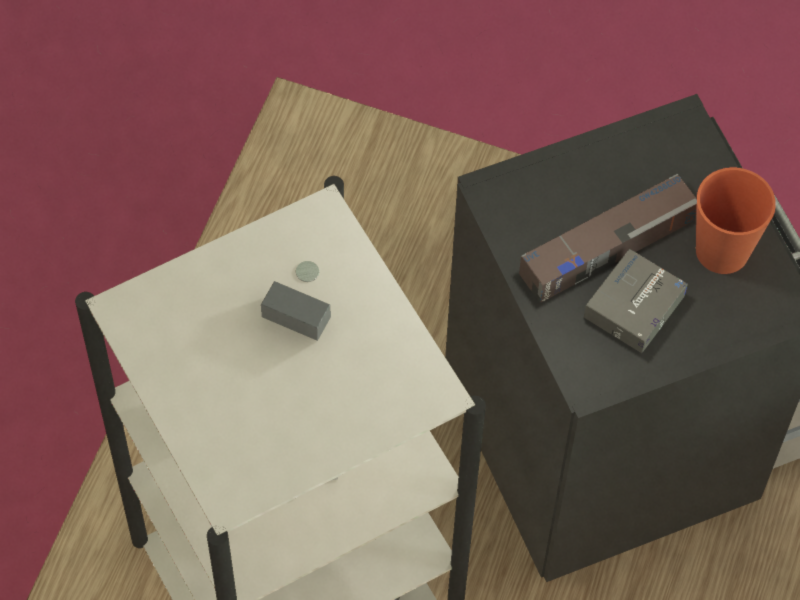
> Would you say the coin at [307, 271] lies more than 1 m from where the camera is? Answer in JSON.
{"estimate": true}
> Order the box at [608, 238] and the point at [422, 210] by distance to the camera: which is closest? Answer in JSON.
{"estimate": "box at [608, 238]"}
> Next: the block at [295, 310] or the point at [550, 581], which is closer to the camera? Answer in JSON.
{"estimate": "block at [295, 310]"}
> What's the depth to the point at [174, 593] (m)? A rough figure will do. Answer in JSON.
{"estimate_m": 2.7}
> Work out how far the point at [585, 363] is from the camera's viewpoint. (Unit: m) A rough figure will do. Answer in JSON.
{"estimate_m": 2.3}
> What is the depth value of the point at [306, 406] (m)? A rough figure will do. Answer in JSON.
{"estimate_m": 2.2}
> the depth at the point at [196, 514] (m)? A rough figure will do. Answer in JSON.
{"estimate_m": 2.3}
